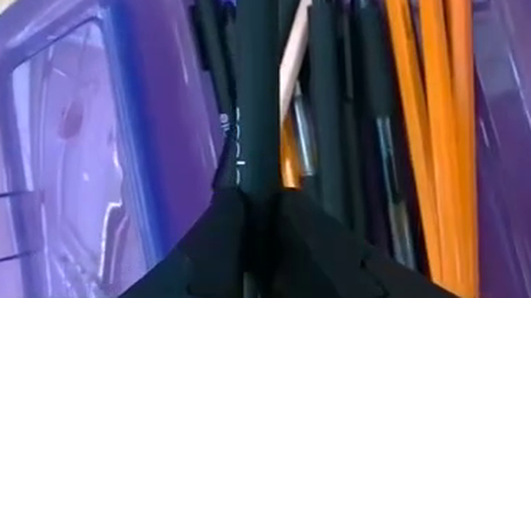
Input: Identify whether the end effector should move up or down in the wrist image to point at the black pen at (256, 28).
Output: Going by the hand-eye camera, the hand must shift toward the black pen at (256, 28) up.
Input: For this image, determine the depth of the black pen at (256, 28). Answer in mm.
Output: In this image, the depth of the black pen at (256, 28) is roughly 94 mm.
